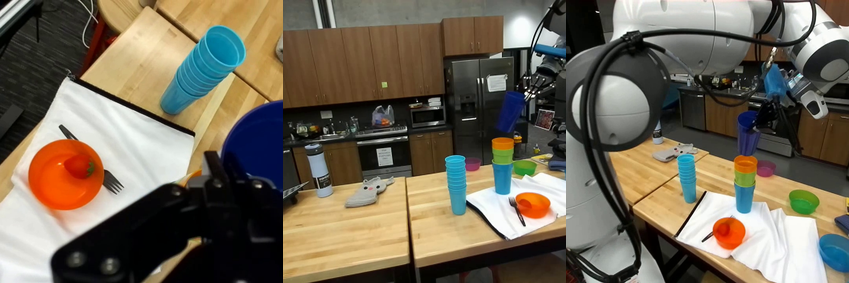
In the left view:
Give me the width of the orange bowl at pixel column 51, row 186, please. Reply in plain English. Around 11.9 centimeters across.
The strawberry at pixel column 77, row 165 less wide than 3.2 centimeters? (Y/N) N.
Which sits further from the lens, the orange bowl at pixel column 51, row 186 or the white cloth at pixel column 146, row 141? Reply in plain English. The more distant is the white cloth.
